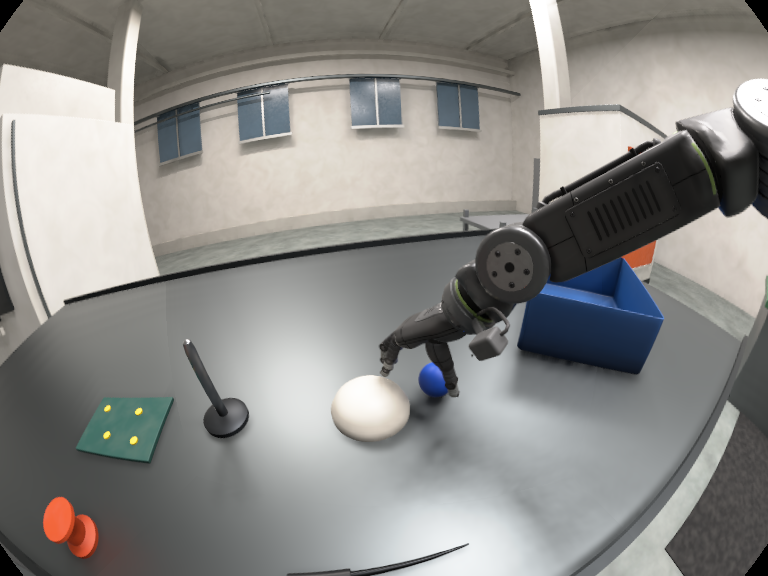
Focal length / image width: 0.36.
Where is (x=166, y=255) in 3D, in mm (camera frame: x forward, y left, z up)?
(5019, 5017, 750)

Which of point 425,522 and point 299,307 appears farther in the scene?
point 299,307

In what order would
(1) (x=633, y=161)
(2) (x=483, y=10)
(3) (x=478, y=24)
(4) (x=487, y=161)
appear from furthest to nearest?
(4) (x=487, y=161), (3) (x=478, y=24), (2) (x=483, y=10), (1) (x=633, y=161)

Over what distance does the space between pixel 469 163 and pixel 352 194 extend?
3.068 meters

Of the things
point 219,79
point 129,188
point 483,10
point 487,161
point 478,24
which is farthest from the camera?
point 487,161

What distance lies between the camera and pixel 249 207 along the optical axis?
554.1 cm

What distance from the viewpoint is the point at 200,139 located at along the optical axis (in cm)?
440.1

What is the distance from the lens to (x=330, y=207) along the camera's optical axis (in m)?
6.018

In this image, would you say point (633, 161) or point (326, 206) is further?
point (326, 206)

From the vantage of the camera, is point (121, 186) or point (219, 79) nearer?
point (121, 186)

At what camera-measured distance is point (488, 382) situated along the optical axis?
1.301 feet

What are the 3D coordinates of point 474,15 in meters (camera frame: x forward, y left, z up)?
(3.268, -1.725, 5.194)

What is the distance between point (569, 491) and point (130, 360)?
844 millimetres

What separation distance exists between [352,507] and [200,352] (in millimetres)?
449

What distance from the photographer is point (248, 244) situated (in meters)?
4.921

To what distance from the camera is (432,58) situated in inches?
188.43

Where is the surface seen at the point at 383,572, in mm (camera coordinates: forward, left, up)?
(158, 0, -258)

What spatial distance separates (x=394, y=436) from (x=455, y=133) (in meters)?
7.082

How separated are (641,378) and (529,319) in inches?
10.25

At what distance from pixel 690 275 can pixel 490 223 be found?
4.414 meters

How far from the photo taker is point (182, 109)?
13.037 feet

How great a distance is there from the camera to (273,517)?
0.213 meters

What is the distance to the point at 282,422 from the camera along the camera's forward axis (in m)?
0.344
